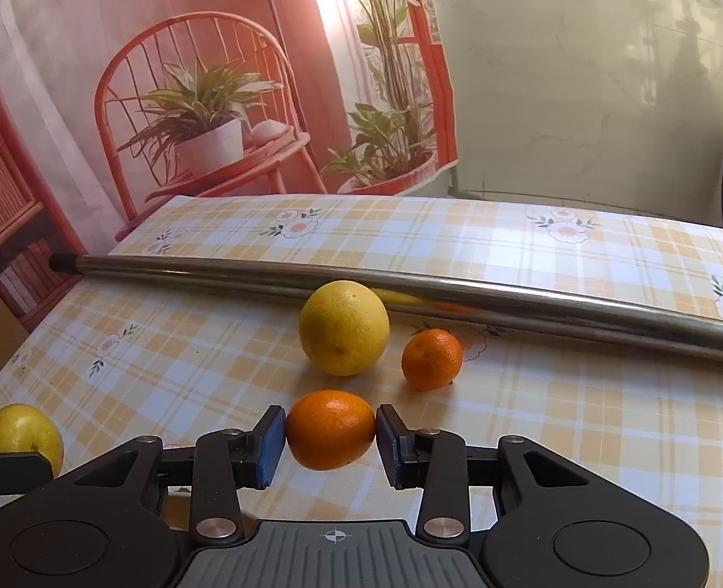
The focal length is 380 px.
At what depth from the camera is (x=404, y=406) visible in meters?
0.217

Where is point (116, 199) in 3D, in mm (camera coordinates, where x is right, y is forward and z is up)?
(-454, 610, 189)

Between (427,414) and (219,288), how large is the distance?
0.219m

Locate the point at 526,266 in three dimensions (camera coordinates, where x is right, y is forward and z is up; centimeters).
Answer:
(13.2, 29.0, 2.4)

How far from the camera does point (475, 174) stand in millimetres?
1263

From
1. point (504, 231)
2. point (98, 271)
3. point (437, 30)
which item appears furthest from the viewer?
point (437, 30)

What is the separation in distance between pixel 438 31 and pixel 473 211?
2.810ft

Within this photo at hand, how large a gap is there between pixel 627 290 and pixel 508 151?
3.554ft

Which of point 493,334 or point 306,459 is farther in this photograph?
point 493,334

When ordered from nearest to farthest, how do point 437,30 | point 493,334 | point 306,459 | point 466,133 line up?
point 306,459, point 493,334, point 437,30, point 466,133

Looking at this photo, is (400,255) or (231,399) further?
(400,255)

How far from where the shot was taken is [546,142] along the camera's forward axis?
1102 millimetres

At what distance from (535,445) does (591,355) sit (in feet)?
0.540

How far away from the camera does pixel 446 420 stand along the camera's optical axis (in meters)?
0.205

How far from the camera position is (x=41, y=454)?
0.114 metres

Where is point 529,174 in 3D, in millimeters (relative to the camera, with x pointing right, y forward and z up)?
(576, 1198, 415)

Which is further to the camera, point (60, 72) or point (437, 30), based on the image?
point (437, 30)

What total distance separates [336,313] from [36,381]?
354 mm

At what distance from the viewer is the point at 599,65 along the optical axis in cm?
86.6

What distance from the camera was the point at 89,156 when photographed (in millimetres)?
540

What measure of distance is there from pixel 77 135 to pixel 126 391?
1.749 feet

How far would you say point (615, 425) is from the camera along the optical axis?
0.174 m

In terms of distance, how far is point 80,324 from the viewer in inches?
14.21
